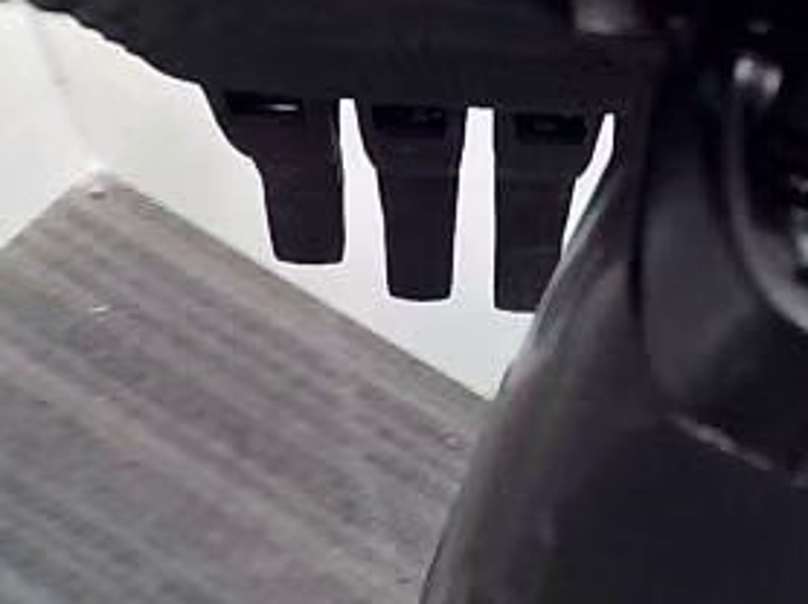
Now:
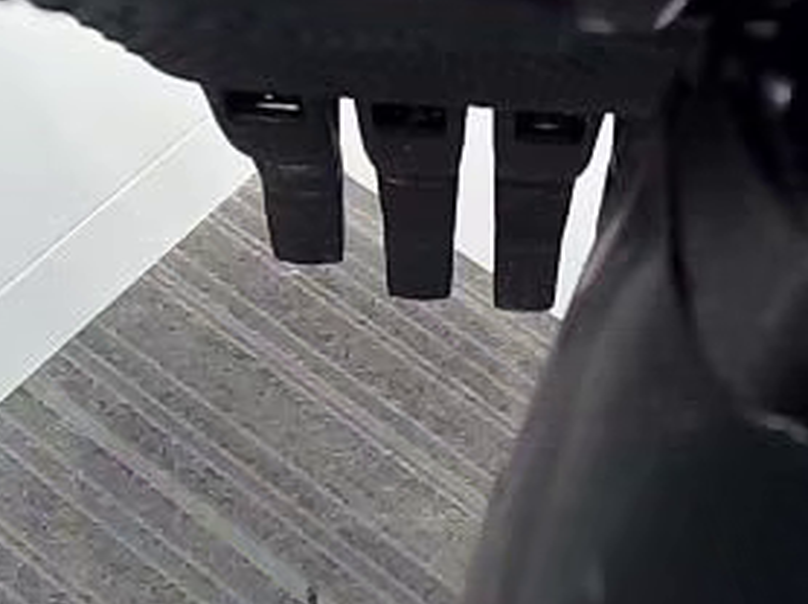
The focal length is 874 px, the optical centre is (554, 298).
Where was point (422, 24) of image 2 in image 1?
on the gripper
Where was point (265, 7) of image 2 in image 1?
on the gripper
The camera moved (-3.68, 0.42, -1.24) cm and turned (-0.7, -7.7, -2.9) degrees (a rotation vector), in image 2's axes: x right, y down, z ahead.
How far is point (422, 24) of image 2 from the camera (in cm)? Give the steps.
Match in image 1: it moves with the camera, so can't triangulate
Estimated depth: about 6.5 cm
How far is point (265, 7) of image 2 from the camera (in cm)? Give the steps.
Match in image 1: it moves with the camera, so can't triangulate
Estimated depth: about 6.4 cm
